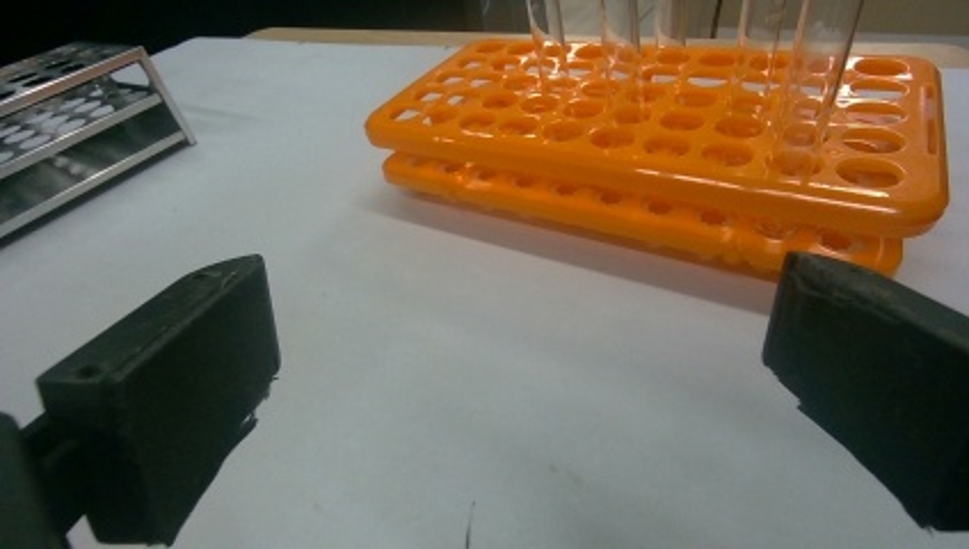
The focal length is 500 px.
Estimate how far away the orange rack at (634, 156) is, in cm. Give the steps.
Physical span ≈ 23.6 cm
Edges: (370, 140), (945, 170)
Apparent span = √((945 - 370)² + (170 - 140)²) = 576 px
Depth = focal length × physical span / apparent span = 500 × 23.6 / 576 = 20.5 cm
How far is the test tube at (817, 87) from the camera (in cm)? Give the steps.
Physical span ≈ 1.9 cm
Edges: (787, 79), (835, 92)
Apparent span = √((835 - 787)² + (92 - 79)²) = 50 px
Depth = focal length × physical span / apparent span = 500 × 1.9 / 50 = 19.0 cm
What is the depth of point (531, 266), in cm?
22.8
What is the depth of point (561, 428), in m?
0.166
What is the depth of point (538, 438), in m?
0.165
